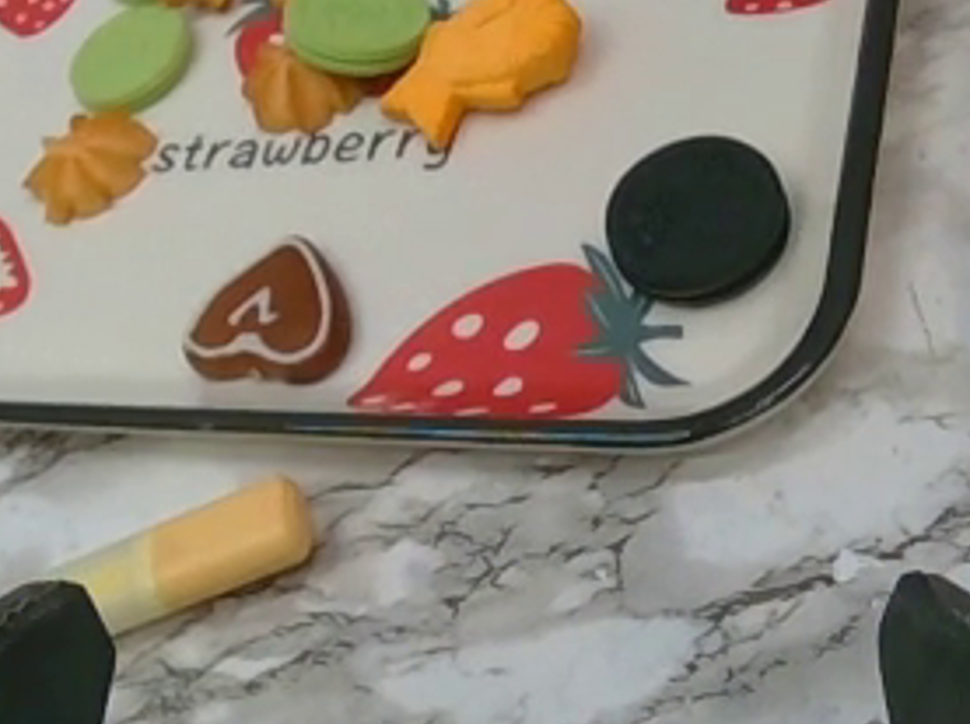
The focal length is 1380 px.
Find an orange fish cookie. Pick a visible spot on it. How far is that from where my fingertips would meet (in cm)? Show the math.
Where the fingertips would meet: pixel (479, 617), depth ~ 14.9 cm
Orange fish cookie: pixel (509, 43), depth ~ 38.4 cm
Ahead = object depth - fingertip depth = 38.4 - 14.9 = 23.5 cm
Right of the fingertips ~ -0.1 cm
Down from the fingertips ~ -13.0 cm
Straight-line distance = sqrt(ahead**2 + right**2 + down**2) = sqrt(23.5**2 + (-0.1)**2 + (-13.0)**2) = 26.9 cm
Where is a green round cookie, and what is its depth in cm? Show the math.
Location: (127, 61)
Edge pixels: (73, 89), (192, 29)
Span in the image = sqrt((192 - 73)**2 + (89 - 29)**2) = 133 px
Actual span ~ 4.6 cm
Depth = focal length * actual span / span in the image = 1380 * 4.6 / 133 = 47.7 cm
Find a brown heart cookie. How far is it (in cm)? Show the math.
Location: (278, 323)
Edge pixels: (211, 376), (339, 284)
Span in the image = sqrt((339 - 211)**2 + (376 - 284)**2) = 158 px
Actual span ~ 4.3 cm
Depth = focal length * actual span / span in the image = 1380 * 4.3 / 158 = 37.6 cm
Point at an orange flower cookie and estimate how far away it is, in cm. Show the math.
Location: (89, 166)
Edge pixels: (44, 204), (140, 122)
Span in the image = sqrt((140 - 44)**2 + (204 - 122)**2) = 126 px
Actual span ~ 4.1 cm
Depth = focal length * actual span / span in the image = 1380 * 4.1 / 126 = 44.9 cm
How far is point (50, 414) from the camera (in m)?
0.380
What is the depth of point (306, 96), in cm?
41.8
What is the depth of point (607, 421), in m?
0.316
